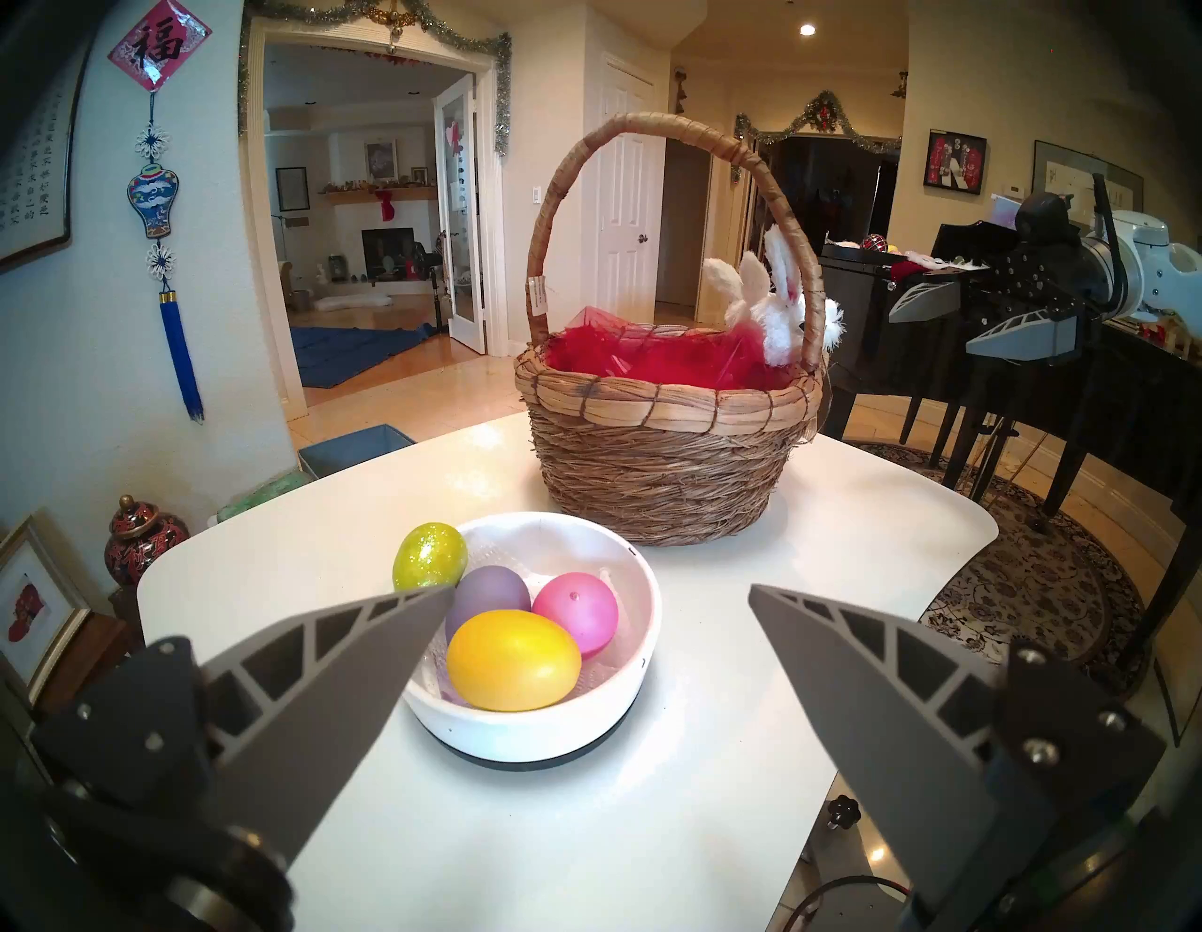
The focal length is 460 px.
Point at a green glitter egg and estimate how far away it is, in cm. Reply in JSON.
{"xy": [429, 555], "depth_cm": 21.3}
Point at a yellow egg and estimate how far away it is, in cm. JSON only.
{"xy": [513, 658], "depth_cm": 16.9}
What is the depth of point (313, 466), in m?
1.445
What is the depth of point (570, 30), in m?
2.338
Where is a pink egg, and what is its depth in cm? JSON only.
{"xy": [575, 613], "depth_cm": 20.0}
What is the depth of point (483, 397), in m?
2.836
